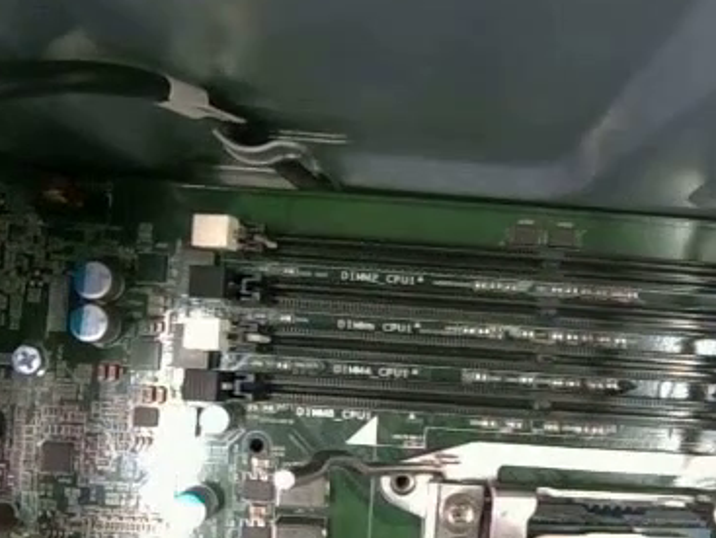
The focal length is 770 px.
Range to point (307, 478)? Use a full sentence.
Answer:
From where the picture was taken, point (307, 478) is about 6.4in away.
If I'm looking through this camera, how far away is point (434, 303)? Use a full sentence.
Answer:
Point (434, 303) appears at a camera distance of 6.7in.
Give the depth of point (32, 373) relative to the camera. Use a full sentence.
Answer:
The estimated depth of point (32, 373) from the camera is 6.8in.
